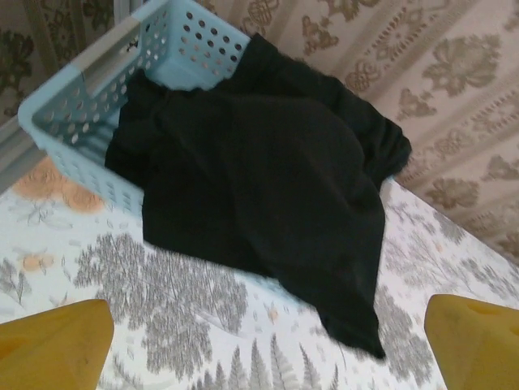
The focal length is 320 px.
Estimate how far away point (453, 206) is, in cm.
46.6
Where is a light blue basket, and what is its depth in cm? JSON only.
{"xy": [74, 106], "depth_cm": 25.9}
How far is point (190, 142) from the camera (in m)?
0.19
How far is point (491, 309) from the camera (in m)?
0.08
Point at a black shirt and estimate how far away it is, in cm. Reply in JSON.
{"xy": [268, 187], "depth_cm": 21.0}
